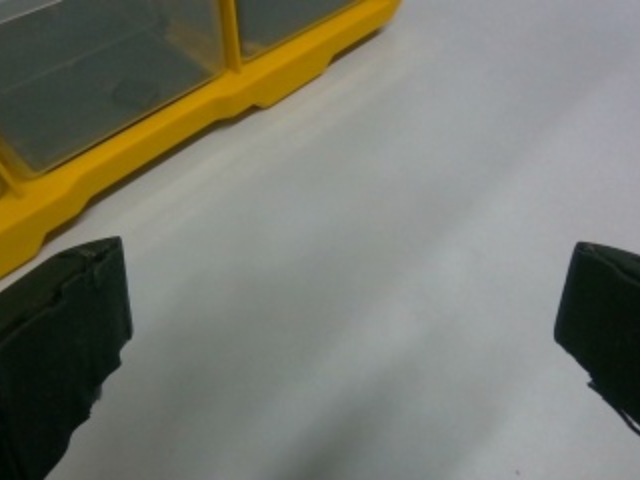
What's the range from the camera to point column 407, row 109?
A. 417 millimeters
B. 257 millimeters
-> B
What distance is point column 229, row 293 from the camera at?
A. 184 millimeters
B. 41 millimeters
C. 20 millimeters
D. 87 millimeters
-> A
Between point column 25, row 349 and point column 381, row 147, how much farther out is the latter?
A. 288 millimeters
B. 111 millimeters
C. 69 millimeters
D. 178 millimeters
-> D
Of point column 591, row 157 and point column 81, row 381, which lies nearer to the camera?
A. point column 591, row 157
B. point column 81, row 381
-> B
